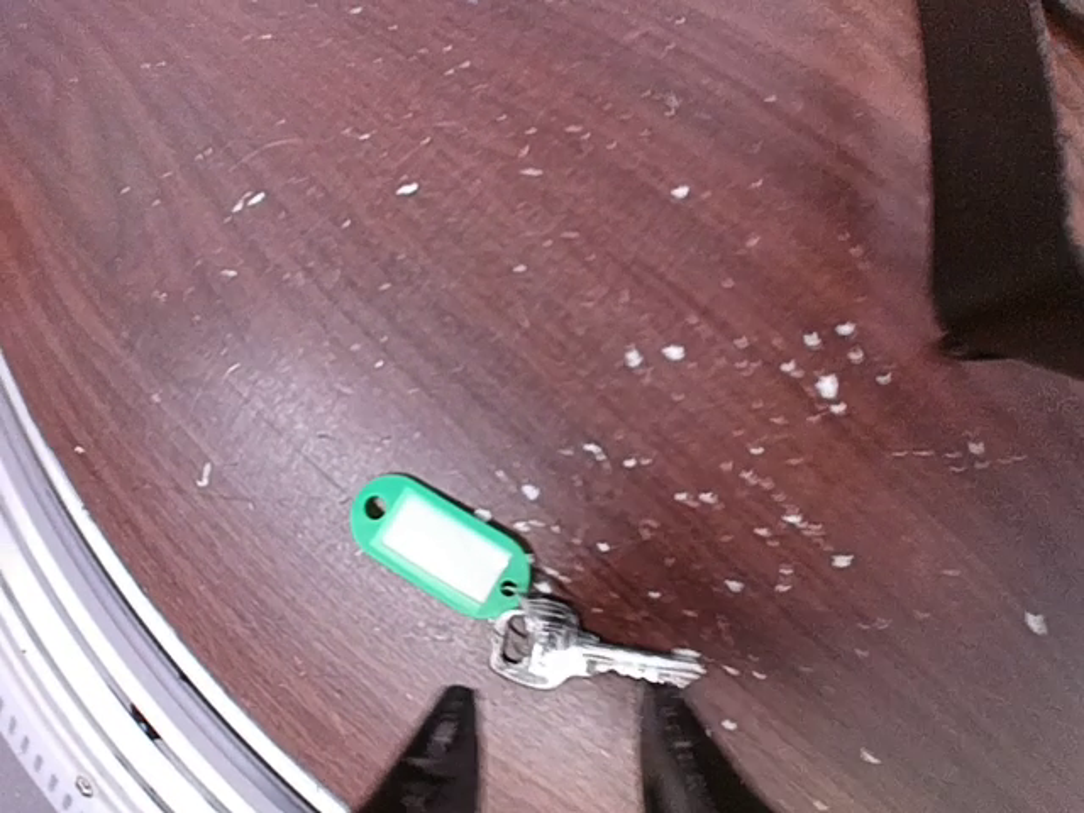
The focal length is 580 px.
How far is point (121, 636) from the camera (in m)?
0.153
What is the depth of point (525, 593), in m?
0.134
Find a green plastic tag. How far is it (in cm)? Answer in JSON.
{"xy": [412, 529], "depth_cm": 13.7}
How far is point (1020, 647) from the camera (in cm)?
12.1
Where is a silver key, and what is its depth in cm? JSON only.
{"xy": [559, 652], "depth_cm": 13.4}
